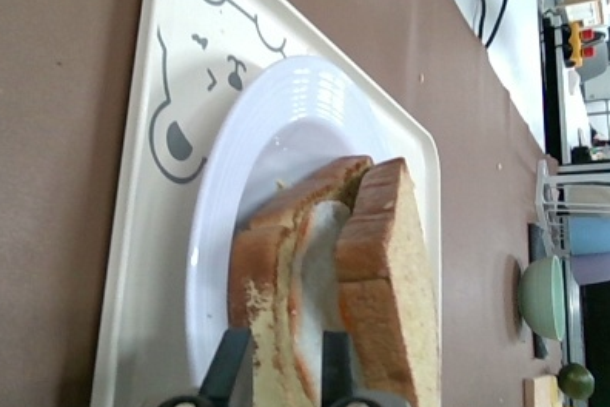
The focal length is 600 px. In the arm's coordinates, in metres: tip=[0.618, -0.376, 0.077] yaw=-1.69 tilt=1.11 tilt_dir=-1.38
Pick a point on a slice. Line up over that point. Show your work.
Slice: pixel (387, 296)
Going straight down, the gripper lands at: (76, 369)
Gap right in the image ≈ 0.056 m
Gap up in the image ≈ 0.022 m
Image right, in the arm's axes = (cos(yaw), sin(yaw)) = (cos(-1.69), sin(-1.69)) = (-0.119, -0.993)
Image up, in the arm's axes = (-sin(yaw), cos(yaw)) = (0.993, -0.119)
Move = gap right × image right + gap up × image up = 0.056 × (-0.119, -0.993) + 0.022 × (0.993, -0.119) = (0.015, -0.058) m
New position = tip + move = (0.618, -0.376) + (0.015, -0.058) = (0.633, -0.434) m
Length of the move = √(0.015² + (-0.058)²) = 0.060 m
Lined up to begin with (within 0.02 m)? 0.060 ≥ 0.02, so no
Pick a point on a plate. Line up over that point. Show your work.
Plate: pixel (301, 116)
Going straight down, the gripper lands at: (76, 369)
Gap right in the image ≈ 0.099 m
Gap up in the image ≈ 0.108 m
Image right, in the arm's axes = (cos(yaw), sin(yaw)) = (cos(-1.69), sin(-1.69)) = (-0.119, -0.993)
Image up, in the arm's axes = (-sin(yaw), cos(yaw)) = (0.993, -0.119)
Move = gap right × image right + gap up × image up = 0.099 × (-0.119, -0.993) + 0.108 × (0.993, -0.119) = (0.095, -0.111) m
New position = tip + move = (0.618, -0.376) + (0.095, -0.111) = (0.713, -0.487) m
Length of the move = √(0.095² + (-0.111)²) = 0.146 m
Lined up to begin with (within 0.02 m)? 0.146 ≥ 0.02, so no
